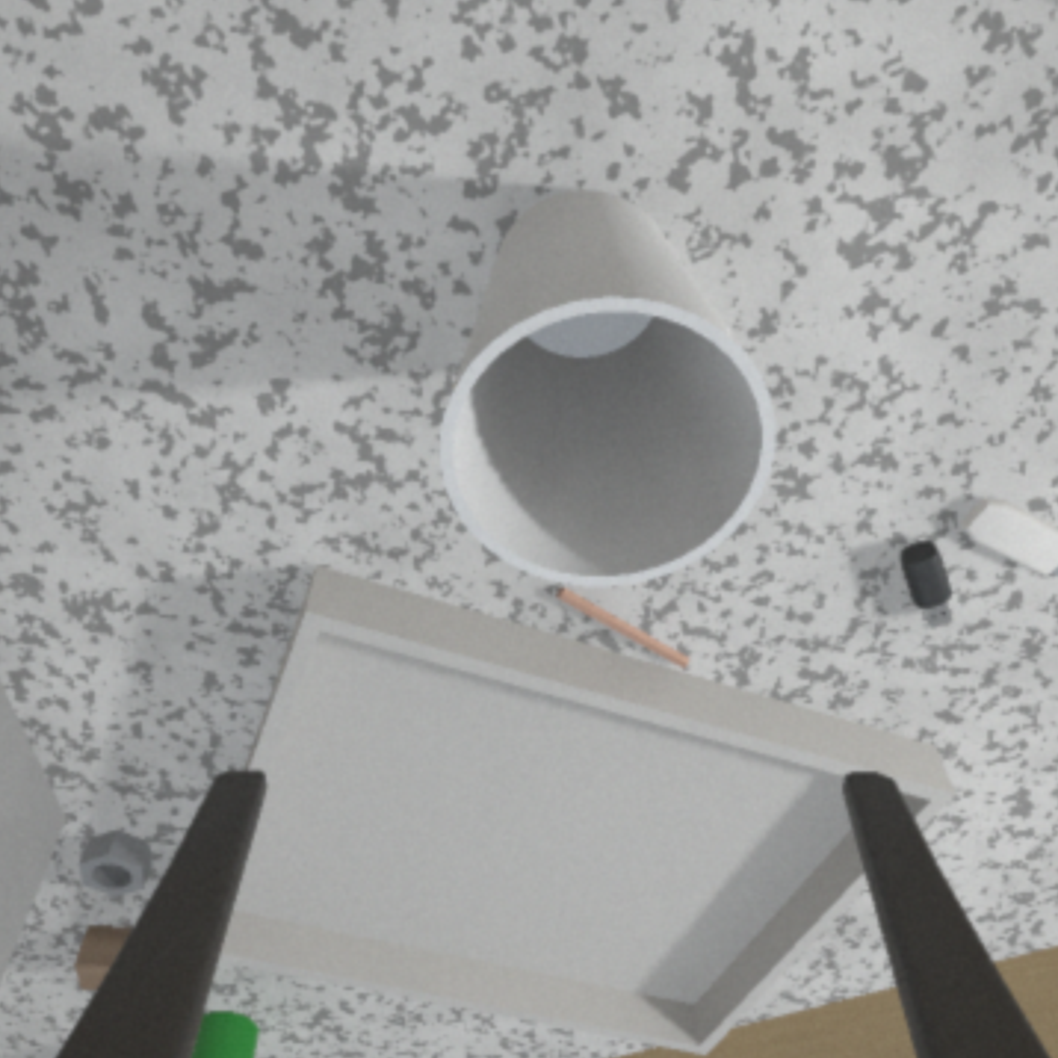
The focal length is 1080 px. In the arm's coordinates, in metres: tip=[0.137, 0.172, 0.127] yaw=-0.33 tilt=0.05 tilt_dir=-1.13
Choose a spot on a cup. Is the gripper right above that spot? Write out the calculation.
Cup: at (601, 403)
Where the gripper would land: (529, 251)
Gap right in the image: about 0.020 m
Gap up in the image: about -0.036 m
Image right, in the arm's axes = (cos(yaw), sin(yaw)) = (cos(-0.33), sin(-0.33)) = (0.946, -0.324)
Image up, in the arm's axes = (-sin(yaw), cos(yaw)) = (0.324, 0.946)
Move = gap right * image right + gap up * image up = 0.020 * (0.946, -0.324) + (-0.036) * (0.324, 0.946) = (0.007, -0.041) m
Goal = tip + move = (0.137, 0.172) + (0.007, -0.041) = (0.144, 0.131) m
Length of the move = sqrt(0.007^2 + (-0.041)^2) = 0.042 m
Lined up (within 0.02 m)? 0.042 >= 0.02, so no
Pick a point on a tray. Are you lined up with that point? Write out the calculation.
Tray: at (545, 823)
Where the gripper would land: (529, 251)
Gap right in the image: about 0.002 m
Gap up in the image: about -0.254 m
Image right, in the arm's axes = (cos(yaw), sin(yaw)) = (cos(-0.33), sin(-0.33)) = (0.946, -0.324)
Image up, in the arm's axes = (-sin(yaw), cos(yaw)) = (0.324, 0.946)
Move = gap right * image right + gap up * image up = 0.002 * (0.946, -0.324) + (-0.254) * (0.324, 0.946) = (-0.080, -0.241) m
Goal = tip + move = (0.137, 0.172) + (-0.080, -0.241) = (0.057, -0.069) m
Length of the move = sqrt((-0.080)^2 + (-0.241)^2) = 0.254 m
Lined up (within 0.02 m)? 0.254 >= 0.02, so no
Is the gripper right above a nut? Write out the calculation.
Nut: at (116, 864)
Where the gripper would land: (529, 251)
Gap right in the image: about -0.178 m
Gap up in the image: about -0.260 m
Image right, in the arm's axes = (cos(yaw), sin(yaw)) = (cos(-0.33), sin(-0.33)) = (0.946, -0.324)
Image up, in the arm's axes = (-sin(yaw), cos(yaw)) = (0.324, 0.946)
Move = gap right * image right + gap up * image up = -0.178 * (0.946, -0.324) + (-0.260) * (0.324, 0.946) = (-0.253, -0.188) m
Goal = tip + move = (0.137, 0.172) + (-0.253, -0.188) = (-0.116, -0.016) m
Length of the move = sqrt((-0.253)^2 + (-0.188)^2) = 0.315 m
Lined up (within 0.02 m)? 0.315 >= 0.02, so no
